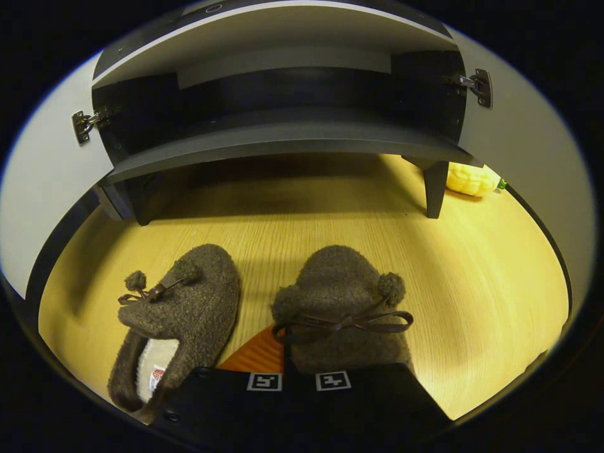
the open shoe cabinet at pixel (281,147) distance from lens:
165 millimeters
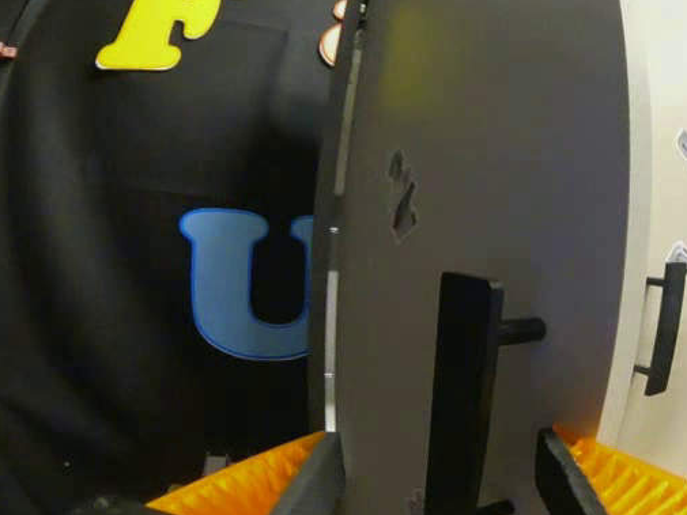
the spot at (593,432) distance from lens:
118 millimeters
